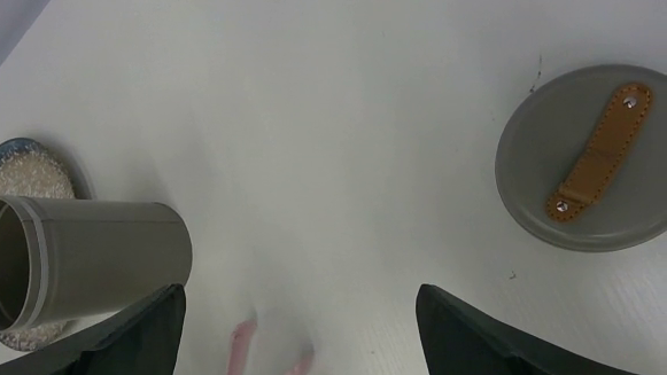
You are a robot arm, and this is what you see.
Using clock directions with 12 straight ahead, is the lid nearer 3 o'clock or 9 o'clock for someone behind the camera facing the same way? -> 3 o'clock
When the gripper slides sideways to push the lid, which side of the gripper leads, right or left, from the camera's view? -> right
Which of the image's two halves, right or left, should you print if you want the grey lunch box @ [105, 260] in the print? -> left
